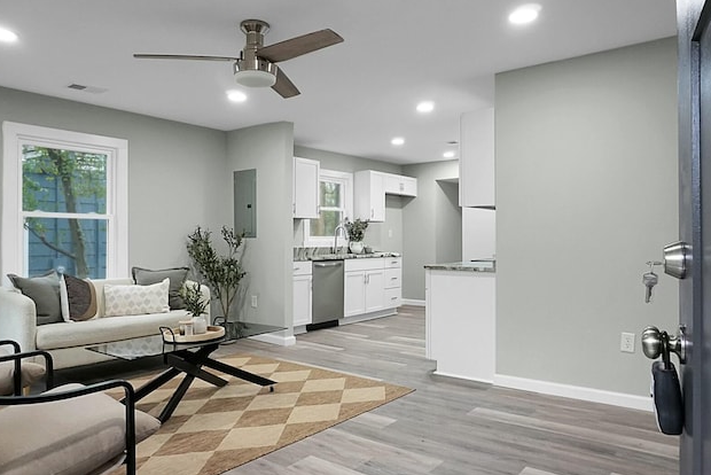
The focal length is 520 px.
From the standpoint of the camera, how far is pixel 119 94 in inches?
178

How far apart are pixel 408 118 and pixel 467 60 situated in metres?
1.82

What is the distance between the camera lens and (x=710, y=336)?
601mm

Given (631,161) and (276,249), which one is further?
(276,249)

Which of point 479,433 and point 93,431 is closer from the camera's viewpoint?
point 93,431

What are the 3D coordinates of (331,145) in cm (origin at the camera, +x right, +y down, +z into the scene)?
(-32, -125, 705)

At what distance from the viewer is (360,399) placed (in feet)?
11.7

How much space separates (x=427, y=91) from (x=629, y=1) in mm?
1922

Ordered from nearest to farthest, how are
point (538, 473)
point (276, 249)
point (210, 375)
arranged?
point (538, 473) < point (210, 375) < point (276, 249)

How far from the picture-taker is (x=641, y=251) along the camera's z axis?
338cm

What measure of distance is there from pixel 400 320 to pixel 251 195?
270cm

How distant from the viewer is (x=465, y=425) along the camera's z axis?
3.10 meters

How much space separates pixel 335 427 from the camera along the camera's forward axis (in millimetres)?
3085

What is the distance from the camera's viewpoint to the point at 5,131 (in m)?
4.30

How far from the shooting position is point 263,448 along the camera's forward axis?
9.09ft

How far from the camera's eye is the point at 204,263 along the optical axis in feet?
18.5

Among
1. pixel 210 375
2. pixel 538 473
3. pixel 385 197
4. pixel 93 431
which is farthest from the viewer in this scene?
pixel 385 197

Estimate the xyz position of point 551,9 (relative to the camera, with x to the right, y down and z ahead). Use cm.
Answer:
(107, -125, 287)

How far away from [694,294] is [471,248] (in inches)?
278

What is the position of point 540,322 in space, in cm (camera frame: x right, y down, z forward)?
(132, 61, 373)

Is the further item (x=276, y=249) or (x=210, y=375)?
(x=276, y=249)

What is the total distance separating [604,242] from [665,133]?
0.77 m

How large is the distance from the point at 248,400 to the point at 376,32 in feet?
8.35
